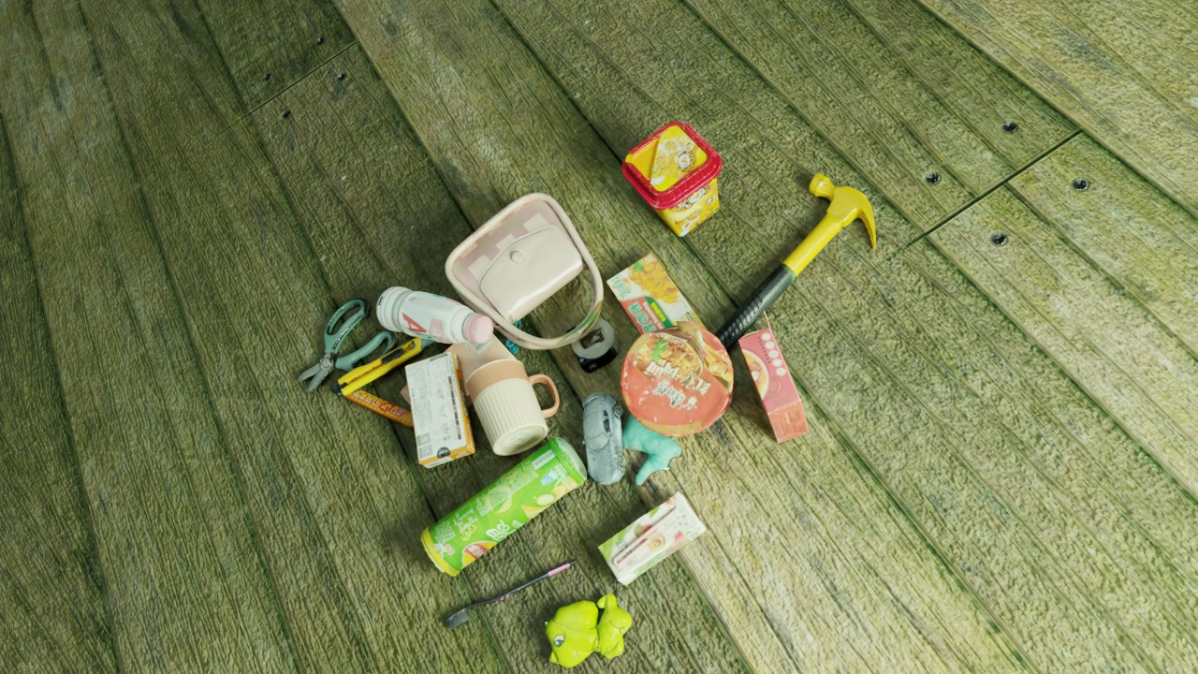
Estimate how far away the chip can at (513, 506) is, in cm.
110.3
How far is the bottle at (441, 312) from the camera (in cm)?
124.2
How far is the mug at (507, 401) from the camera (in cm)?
116.3
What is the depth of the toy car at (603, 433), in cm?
111.3
